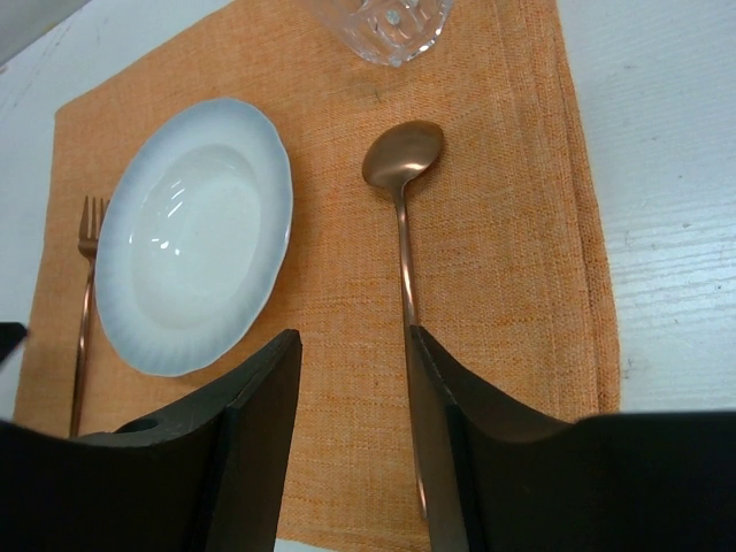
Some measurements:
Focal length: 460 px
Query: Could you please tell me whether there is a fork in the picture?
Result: Yes, there is a fork to the left of the plate.
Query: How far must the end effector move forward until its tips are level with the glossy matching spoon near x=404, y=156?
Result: 123 millimeters.
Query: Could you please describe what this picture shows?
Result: A black gripper is above an orange cloth set with a white plate, a copper-coloured fork and spoon, and a clear glass that is partly out of view.
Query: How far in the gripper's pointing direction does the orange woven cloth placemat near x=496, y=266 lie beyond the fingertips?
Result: 64 millimeters.
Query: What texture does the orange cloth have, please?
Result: A coarse woven texture
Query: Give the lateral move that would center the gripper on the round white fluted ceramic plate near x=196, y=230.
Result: 118 millimeters left.
